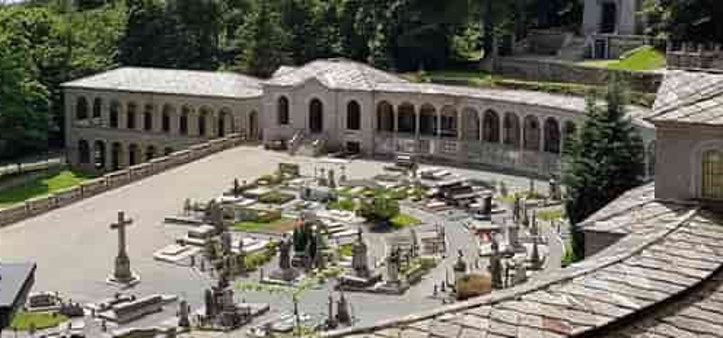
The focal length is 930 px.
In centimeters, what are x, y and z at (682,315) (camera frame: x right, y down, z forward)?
(541, 246, 1573)

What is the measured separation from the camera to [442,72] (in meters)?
63.4

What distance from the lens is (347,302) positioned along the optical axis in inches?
1078

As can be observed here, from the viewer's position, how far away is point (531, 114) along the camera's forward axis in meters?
47.5

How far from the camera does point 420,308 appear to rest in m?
27.1

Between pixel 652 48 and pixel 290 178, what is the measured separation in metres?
24.3

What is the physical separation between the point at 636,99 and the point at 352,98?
52.2ft

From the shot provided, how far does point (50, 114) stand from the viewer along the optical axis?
6678 cm

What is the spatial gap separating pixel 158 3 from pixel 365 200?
45261 millimetres

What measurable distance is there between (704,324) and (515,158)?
31.6m

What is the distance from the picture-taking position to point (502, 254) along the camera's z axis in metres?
31.0

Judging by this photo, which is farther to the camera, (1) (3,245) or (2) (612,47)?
(2) (612,47)

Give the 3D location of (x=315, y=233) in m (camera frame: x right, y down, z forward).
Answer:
(-1.61, 2.28, 33.11)

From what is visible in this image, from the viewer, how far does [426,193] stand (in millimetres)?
41227

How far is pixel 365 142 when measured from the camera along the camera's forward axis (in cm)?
5203

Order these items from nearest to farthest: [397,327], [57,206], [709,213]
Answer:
[397,327] → [709,213] → [57,206]

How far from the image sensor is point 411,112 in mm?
54982

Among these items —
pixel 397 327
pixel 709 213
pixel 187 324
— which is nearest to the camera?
pixel 397 327

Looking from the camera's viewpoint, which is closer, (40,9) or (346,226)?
(346,226)

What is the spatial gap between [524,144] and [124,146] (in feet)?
93.7

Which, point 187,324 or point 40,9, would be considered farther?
point 40,9

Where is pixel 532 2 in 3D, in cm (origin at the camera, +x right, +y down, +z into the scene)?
(1163, -1132, 6254)

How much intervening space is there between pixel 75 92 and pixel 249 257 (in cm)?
3774
